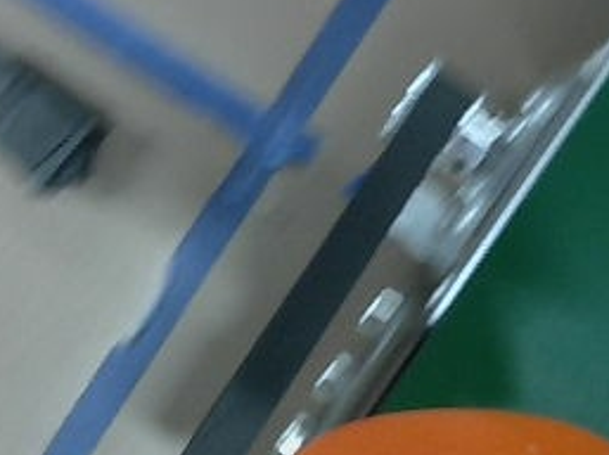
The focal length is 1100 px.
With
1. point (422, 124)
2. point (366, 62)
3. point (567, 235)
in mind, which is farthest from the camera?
point (366, 62)

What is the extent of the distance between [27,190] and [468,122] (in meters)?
0.114

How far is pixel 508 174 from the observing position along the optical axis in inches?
8.28

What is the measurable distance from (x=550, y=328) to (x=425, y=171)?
45 mm

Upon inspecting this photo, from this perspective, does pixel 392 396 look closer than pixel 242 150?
Yes

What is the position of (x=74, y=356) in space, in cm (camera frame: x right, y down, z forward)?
(-5.7, 3.2, 27.9)

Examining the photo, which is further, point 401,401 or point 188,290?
point 188,290

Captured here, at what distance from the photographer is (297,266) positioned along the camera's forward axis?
27.5cm

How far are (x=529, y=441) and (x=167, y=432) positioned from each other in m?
0.151

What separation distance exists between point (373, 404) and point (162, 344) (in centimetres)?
8.9

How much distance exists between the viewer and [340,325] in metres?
0.216

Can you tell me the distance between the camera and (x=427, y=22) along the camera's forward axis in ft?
0.882

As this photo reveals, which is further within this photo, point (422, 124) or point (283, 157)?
point (283, 157)

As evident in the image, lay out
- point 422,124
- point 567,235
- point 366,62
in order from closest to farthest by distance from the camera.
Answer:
1. point 567,235
2. point 422,124
3. point 366,62

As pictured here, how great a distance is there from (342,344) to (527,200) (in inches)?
1.81

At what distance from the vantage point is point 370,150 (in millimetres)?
272

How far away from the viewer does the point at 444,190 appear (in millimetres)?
225

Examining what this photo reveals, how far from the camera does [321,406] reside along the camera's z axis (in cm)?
21.1

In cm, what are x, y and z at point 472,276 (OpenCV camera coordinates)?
(3.1, 0.9, 20.0)

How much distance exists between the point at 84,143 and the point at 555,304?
4.82 inches

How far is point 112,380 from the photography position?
0.917ft

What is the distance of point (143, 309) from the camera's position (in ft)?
0.911

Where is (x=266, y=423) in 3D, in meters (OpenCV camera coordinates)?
(-0.007, 0.038, 0.214)
